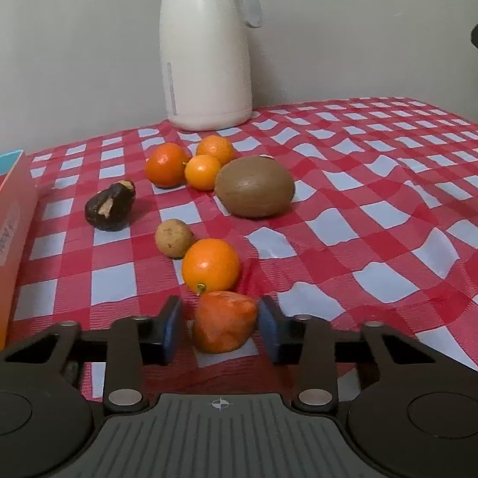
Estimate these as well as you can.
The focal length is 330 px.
Q: A caption banner slides in from one edge of the photo. From which edge, top or bottom, must it come to cover the orange fruit seen at (x=210, y=263) before the kiwi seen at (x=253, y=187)?
(1) top
(2) bottom
A: 2
Q: If the dark wrinkled fruit seen at (x=108, y=208) rolls and bumps the orange fruit seen at (x=210, y=263), does the orange fruit seen at (x=210, y=263) get pushed right or left as the camera sees it?
(1) left
(2) right
A: 2
Q: If the camera image is displayed rotated a half-turn, which side, left or right, would the orange fruit seen at (x=210, y=263) be on relative to the dark wrinkled fruit seen at (x=108, y=208)?
(1) left
(2) right
A: 1
